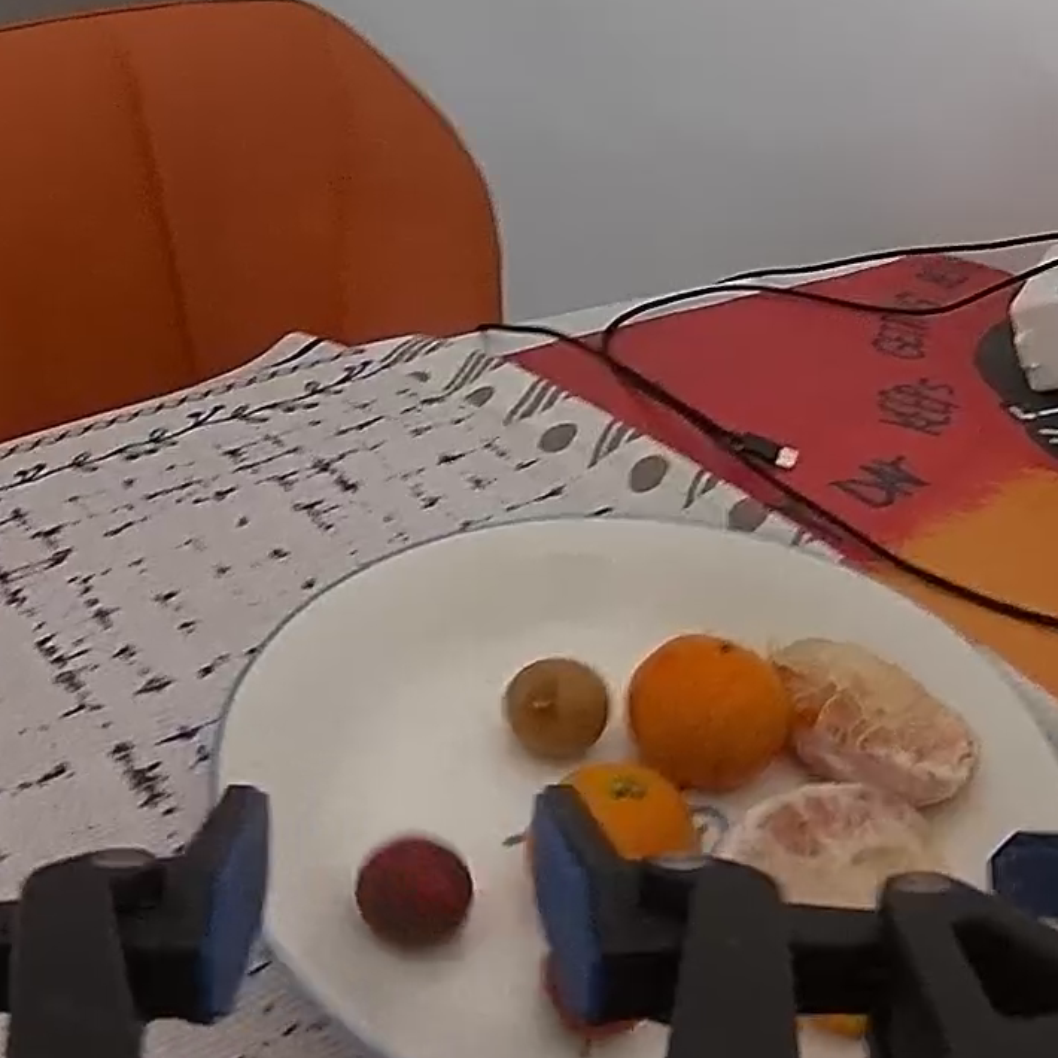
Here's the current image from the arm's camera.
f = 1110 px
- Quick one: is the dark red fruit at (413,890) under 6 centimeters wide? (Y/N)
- Y
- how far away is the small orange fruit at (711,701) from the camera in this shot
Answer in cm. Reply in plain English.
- The camera sees the small orange fruit at (711,701) at a depth of 26.3 centimeters.
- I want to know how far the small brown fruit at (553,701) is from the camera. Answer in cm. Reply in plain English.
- The depth of the small brown fruit at (553,701) is 27.8 centimeters.
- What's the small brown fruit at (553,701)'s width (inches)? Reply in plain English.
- The span of the small brown fruit at (553,701) from edge to edge is 1.1 inches.
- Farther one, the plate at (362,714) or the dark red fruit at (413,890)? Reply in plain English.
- Between the plate at (362,714) and the dark red fruit at (413,890), the more distant from the lens is the plate.
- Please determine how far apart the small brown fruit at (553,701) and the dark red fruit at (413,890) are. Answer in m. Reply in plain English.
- The segment joining the small brown fruit at (553,701) and the dark red fruit at (413,890) has a length of 0.077 meters.
